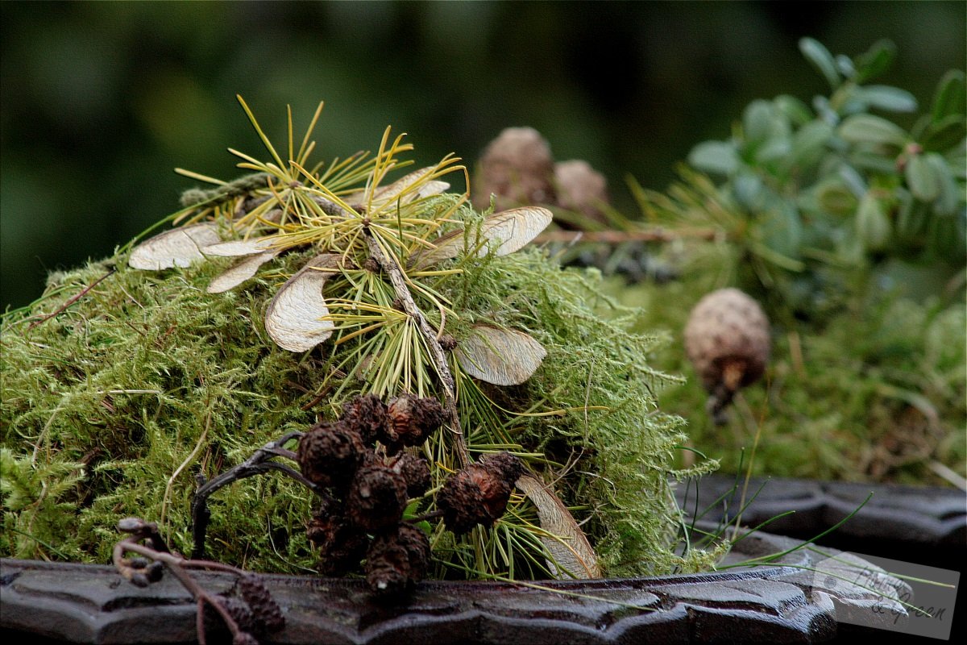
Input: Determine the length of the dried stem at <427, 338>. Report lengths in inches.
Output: Approximately 2.6in.
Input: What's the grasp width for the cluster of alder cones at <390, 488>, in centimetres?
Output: Approximately 4.8cm.
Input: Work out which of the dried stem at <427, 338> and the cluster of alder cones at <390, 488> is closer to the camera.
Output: The cluster of alder cones.
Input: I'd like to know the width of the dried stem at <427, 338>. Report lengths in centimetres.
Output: Approximately 0.3cm.
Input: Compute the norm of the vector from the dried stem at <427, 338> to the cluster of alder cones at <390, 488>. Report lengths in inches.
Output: Approximately 2.4in.
